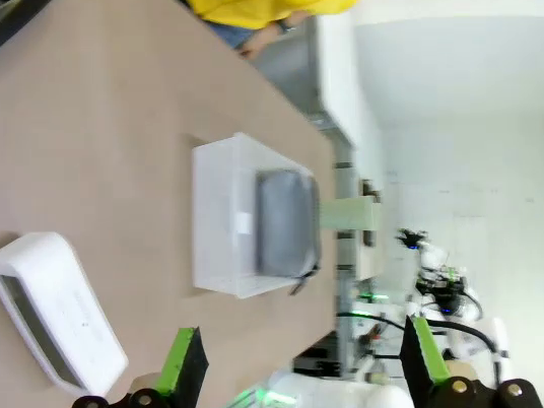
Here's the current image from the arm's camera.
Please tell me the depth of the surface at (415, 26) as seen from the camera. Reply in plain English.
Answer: The camera is 197 cm from the surface at (415, 26).
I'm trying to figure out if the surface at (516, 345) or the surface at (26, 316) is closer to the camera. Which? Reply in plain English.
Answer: The surface at (26, 316), it seems.
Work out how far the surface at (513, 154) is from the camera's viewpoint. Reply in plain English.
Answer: Looks like 301 cm.
